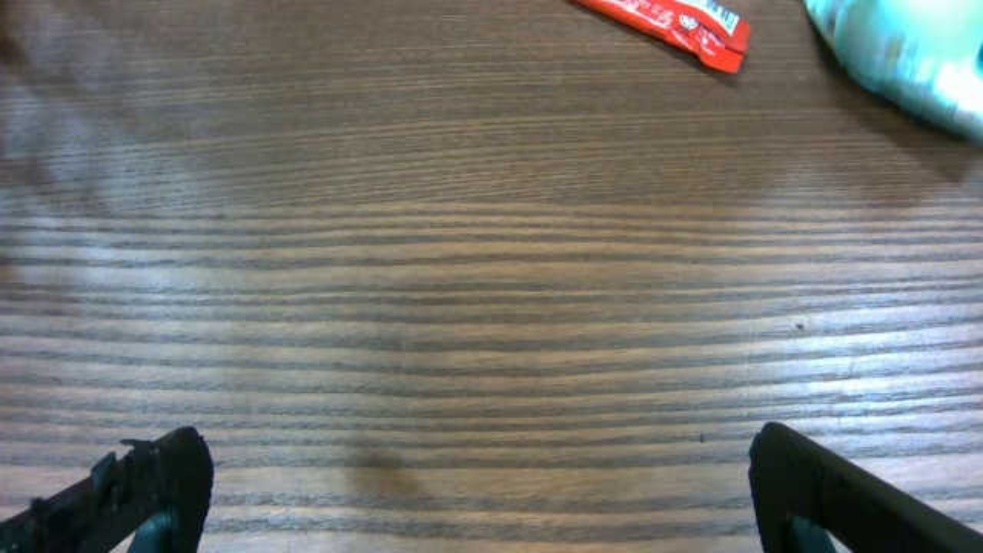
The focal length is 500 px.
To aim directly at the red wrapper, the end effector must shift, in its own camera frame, up.
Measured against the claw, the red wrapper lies right.
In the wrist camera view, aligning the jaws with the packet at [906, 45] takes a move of 6.4 inches right and 2.7 inches up.
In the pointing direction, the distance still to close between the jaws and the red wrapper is 6.3 inches.
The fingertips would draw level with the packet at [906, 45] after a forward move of 5.6 inches.
